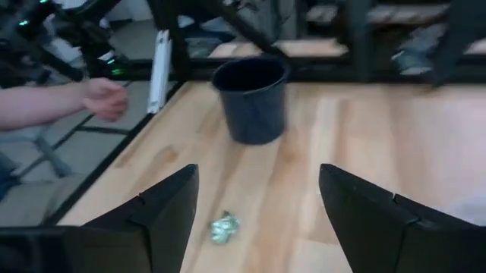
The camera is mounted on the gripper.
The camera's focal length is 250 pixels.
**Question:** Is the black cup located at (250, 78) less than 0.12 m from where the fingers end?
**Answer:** No.

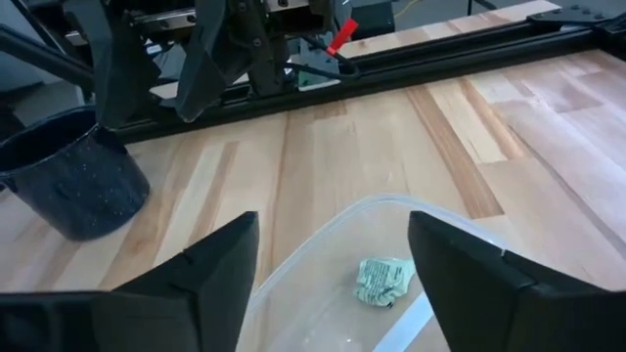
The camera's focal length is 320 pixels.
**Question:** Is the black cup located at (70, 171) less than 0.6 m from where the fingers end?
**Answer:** Yes.

